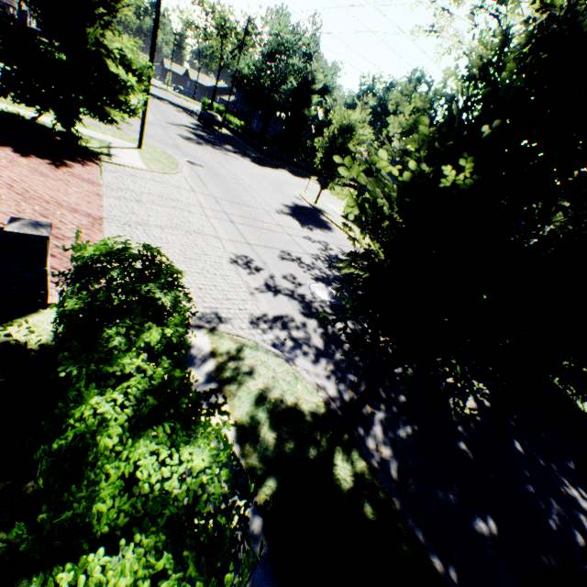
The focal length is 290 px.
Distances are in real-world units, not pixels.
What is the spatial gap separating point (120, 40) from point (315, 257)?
10.5m

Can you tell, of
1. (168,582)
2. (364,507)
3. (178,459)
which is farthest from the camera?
(364,507)

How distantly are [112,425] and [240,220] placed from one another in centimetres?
1097

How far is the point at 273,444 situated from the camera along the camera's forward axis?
4289 millimetres

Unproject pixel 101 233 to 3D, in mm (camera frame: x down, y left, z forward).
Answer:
(-1508, 4823, 7367)

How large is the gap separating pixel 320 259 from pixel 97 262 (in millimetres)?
9121

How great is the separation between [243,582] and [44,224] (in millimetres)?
4922

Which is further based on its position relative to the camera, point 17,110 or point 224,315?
point 17,110

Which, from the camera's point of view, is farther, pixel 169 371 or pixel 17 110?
pixel 17 110

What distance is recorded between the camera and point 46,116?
13578 mm

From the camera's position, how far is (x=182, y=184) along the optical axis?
13188mm

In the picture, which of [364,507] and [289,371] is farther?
[289,371]

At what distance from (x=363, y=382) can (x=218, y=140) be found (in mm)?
31654

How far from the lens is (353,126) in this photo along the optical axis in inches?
731

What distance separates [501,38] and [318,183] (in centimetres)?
3207

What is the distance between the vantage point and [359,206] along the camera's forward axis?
3.61 metres

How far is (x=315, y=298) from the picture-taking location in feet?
29.2

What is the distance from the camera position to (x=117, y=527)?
5.82ft

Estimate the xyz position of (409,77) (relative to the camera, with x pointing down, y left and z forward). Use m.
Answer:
(-56.12, -30.14, 76.25)

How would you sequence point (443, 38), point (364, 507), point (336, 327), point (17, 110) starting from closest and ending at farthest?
1. point (443, 38)
2. point (364, 507)
3. point (336, 327)
4. point (17, 110)

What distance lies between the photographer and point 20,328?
13.7ft

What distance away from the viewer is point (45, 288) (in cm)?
448

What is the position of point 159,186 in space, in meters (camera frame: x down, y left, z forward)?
(-4.27, 5.36, 11.72)
